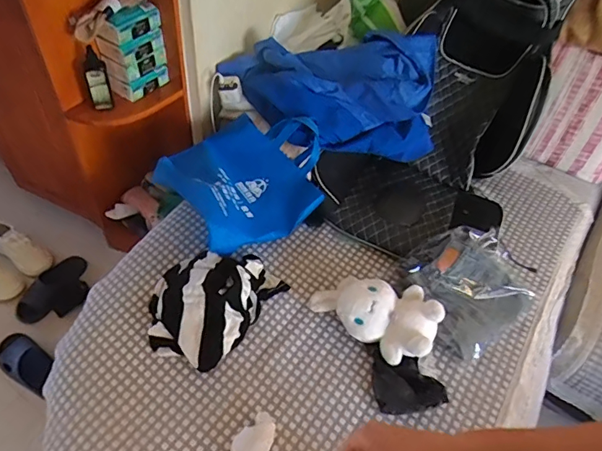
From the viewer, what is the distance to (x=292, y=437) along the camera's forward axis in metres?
0.984

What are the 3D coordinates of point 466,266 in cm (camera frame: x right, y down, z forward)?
(43.0, 10.5, 119.9)

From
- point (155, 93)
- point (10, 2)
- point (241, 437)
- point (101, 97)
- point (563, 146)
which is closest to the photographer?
point (241, 437)

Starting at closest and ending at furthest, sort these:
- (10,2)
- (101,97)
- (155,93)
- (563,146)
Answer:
1. (10,2)
2. (101,97)
3. (155,93)
4. (563,146)

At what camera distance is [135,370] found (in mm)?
1055

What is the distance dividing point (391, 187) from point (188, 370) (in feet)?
2.604

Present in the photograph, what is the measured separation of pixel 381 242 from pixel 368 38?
77.1cm

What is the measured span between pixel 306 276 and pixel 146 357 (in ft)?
1.485

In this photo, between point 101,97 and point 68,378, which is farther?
point 101,97

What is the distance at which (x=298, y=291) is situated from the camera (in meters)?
1.223

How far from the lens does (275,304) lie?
1.180m

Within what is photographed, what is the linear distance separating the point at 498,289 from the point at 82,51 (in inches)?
49.06

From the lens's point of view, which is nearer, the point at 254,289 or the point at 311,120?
the point at 254,289

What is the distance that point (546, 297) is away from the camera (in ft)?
4.015

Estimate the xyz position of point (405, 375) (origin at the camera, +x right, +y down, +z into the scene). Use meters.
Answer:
(0.237, 0.340, 1.051)

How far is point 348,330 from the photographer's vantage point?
1.084 metres

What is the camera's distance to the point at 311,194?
4.489 ft

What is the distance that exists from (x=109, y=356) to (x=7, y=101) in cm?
92.2

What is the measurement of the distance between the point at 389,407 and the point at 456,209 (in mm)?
652

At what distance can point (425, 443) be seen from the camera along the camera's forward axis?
0.424 metres

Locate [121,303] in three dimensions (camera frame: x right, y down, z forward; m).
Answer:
(-0.451, 0.196, 1.163)

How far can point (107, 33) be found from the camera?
1.214 meters

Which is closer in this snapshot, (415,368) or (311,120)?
(415,368)
